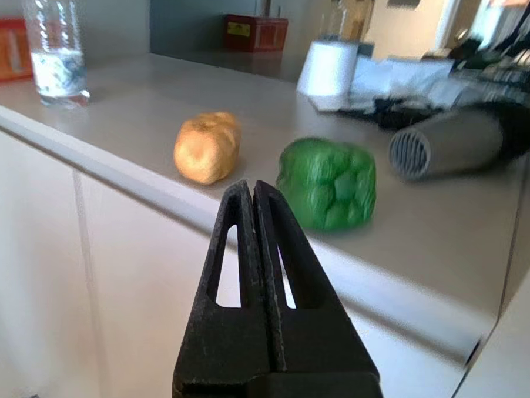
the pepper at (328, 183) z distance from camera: 28 centimetres
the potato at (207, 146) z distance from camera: 36 centimetres
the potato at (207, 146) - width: 6 centimetres
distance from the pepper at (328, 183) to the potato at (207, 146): 12 centimetres
